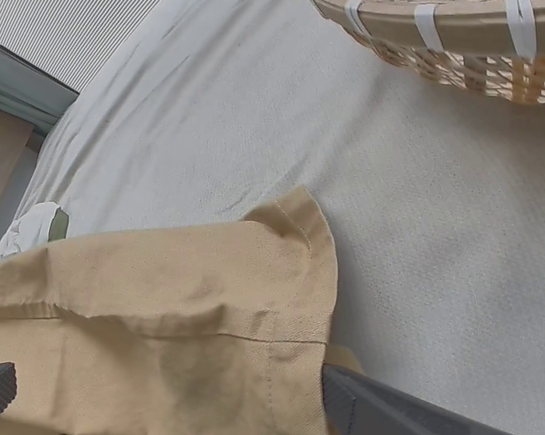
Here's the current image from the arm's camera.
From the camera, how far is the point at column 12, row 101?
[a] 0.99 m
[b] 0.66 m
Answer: a
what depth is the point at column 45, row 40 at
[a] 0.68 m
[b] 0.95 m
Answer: b
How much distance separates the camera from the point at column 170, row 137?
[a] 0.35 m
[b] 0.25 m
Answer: a
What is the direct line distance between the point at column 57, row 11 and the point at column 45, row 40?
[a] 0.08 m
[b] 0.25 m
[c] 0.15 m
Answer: c
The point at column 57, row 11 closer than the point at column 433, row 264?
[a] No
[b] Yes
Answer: a
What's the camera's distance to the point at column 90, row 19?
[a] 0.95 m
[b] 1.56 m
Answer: a
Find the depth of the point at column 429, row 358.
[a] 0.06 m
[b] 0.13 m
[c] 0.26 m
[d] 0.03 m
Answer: b
